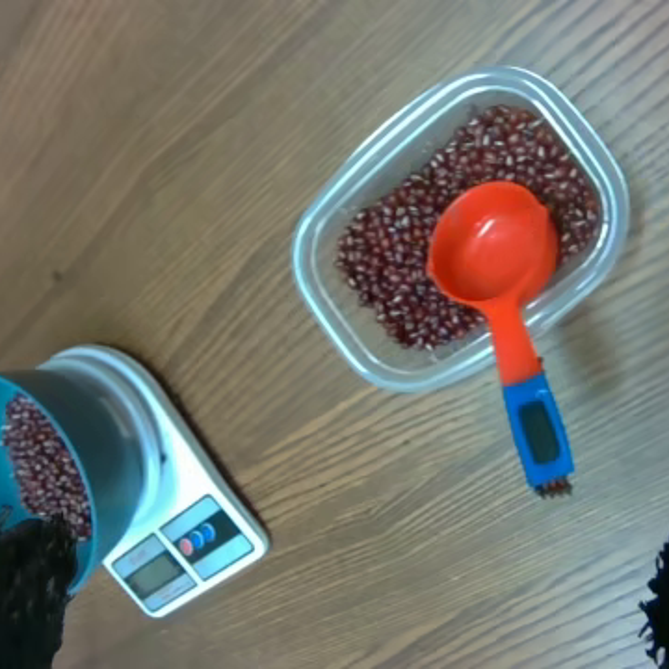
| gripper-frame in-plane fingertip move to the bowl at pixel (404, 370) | 0.015m right, 0.077m down |
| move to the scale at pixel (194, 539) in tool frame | 0.139m left, 0.267m down, 0.282m forward |
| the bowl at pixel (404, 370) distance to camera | 0.312m |
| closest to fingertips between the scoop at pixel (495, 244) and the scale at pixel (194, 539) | The scoop |
